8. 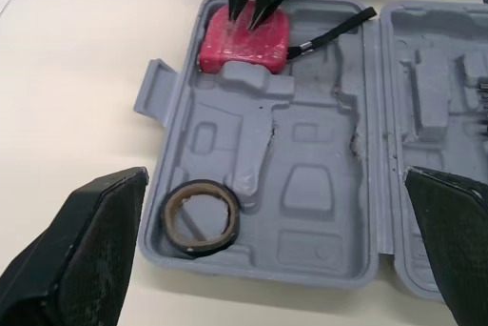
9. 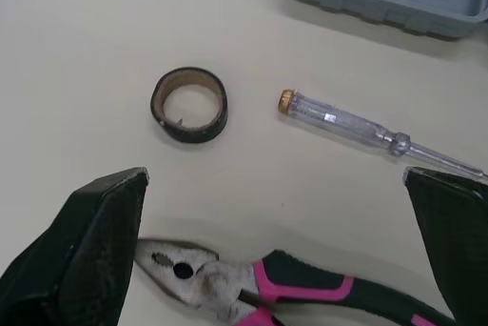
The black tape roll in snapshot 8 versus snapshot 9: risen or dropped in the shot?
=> dropped
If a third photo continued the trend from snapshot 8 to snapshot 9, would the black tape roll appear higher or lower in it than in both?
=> higher
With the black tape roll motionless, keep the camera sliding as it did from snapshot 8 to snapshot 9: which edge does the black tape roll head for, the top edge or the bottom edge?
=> the top edge
